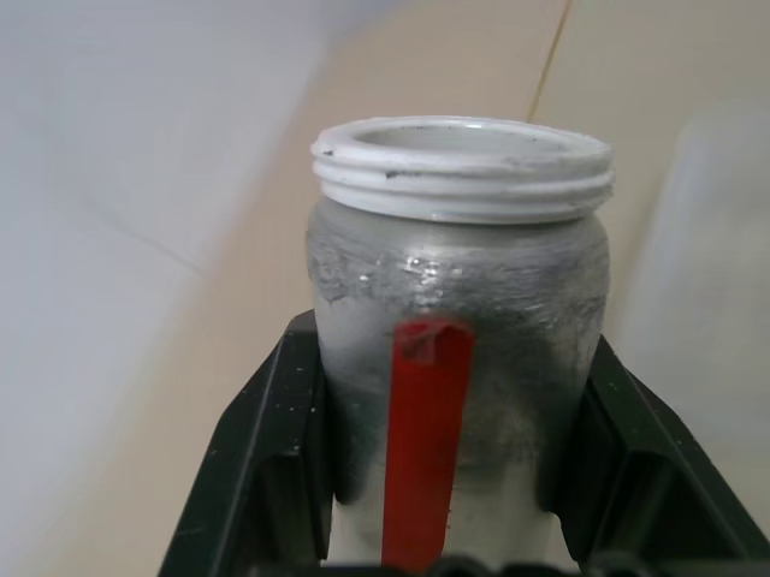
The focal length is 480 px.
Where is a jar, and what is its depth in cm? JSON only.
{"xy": [458, 221], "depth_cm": 5.5}
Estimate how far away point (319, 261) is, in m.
0.063
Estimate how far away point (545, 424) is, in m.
0.063
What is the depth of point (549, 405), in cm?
6.2
